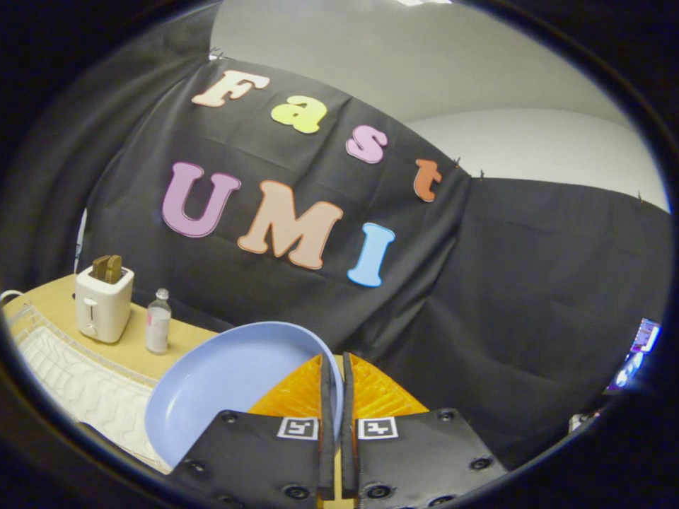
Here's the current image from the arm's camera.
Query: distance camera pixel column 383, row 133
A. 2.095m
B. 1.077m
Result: B
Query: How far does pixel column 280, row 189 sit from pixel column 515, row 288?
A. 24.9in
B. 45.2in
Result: B
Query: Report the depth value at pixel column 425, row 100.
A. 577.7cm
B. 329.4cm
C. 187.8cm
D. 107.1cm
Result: C
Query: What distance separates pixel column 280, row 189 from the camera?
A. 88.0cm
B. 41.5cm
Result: A
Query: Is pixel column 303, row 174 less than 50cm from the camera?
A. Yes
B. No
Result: B
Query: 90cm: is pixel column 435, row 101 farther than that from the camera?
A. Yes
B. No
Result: A
